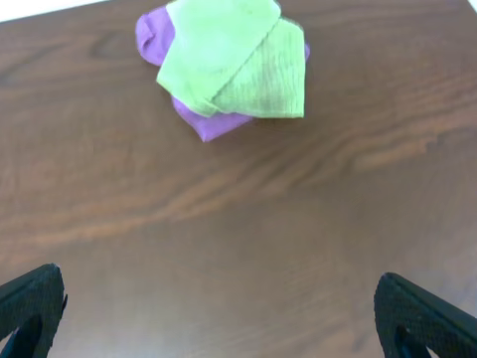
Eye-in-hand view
1. if the hand moves 7 inches straight ahead, does it still fall short of the fuzzy green fabric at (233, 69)
1) No 2) Yes
2
2. What left-right and up-down translation of the end effector aligns it with the fuzzy green fabric, leaving depth alone?
1) 0.6 inches right, 1.1 inches down 2) 0.6 inches right, 1.1 inches up
2
